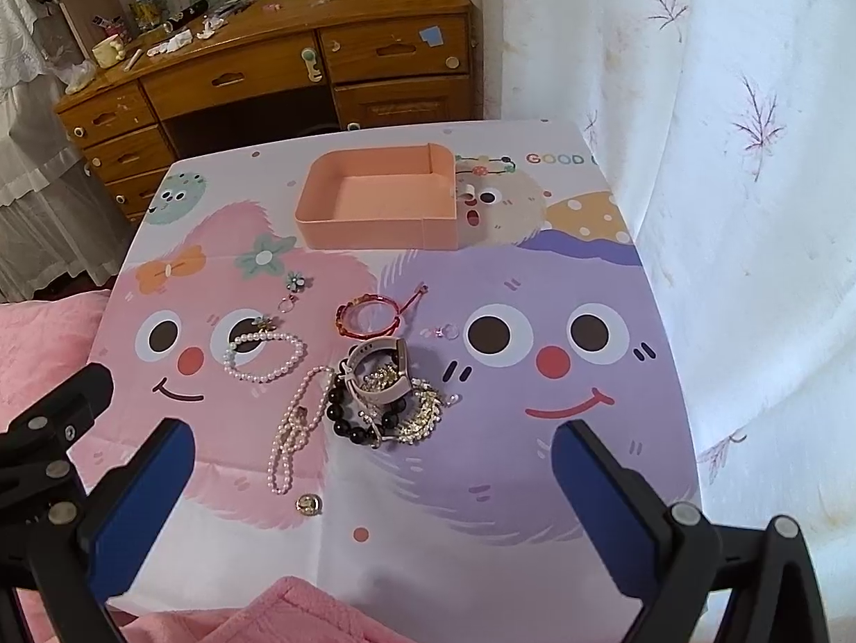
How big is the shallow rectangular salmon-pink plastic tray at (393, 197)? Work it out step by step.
True span ≈ 18.4 cm
Edge pixels: (300, 196), (455, 196)
Span in pixels = 455 - 300 = 155 px
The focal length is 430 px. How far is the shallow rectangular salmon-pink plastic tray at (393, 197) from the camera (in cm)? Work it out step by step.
Depth = focal length × true span / span in pixels = 430 × 18.4 / 155 = 51.0 cm
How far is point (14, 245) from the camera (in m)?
1.224
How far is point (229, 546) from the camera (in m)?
0.312
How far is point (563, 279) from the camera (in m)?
0.410
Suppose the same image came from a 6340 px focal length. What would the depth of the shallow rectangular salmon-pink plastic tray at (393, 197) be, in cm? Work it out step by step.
Depth = focal length × true span / span in pixels = 6340 × 18.4 / 155 = 752.6 cm
